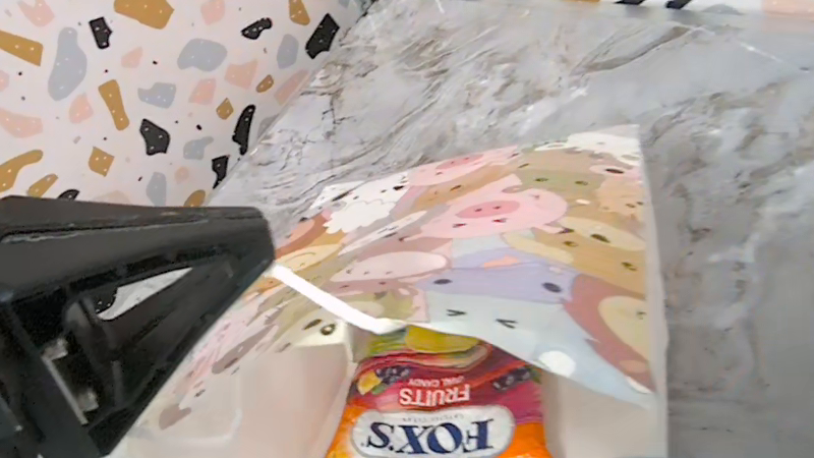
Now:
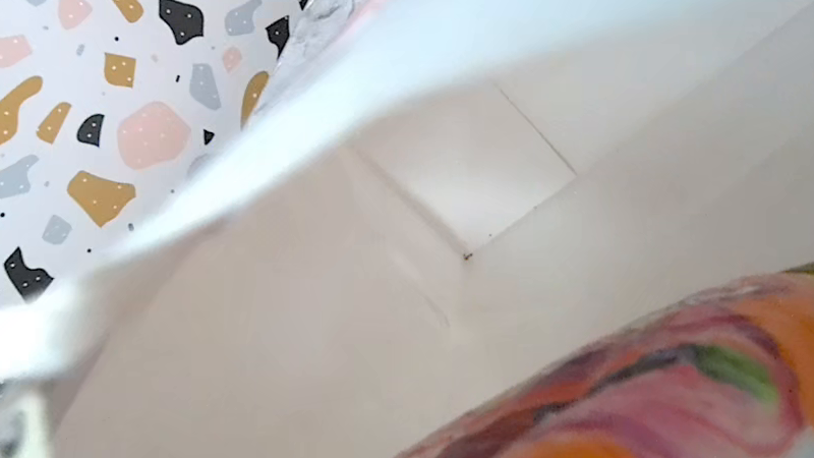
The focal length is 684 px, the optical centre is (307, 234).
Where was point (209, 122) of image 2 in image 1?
hidden
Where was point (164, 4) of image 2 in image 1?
[144, 124]
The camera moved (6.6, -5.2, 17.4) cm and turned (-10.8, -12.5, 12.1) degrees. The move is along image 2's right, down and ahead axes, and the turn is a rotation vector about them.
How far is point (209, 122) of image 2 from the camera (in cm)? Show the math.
Same point in image 1: hidden, so can't triangulate
Depth by eye ≈ 60.3 cm
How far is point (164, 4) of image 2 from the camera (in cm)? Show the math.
Same point in image 1: (144, 124)
Lens distortion: small, but non-square pixels can throw off triangulation
Depth by eye ≈ 55.2 cm
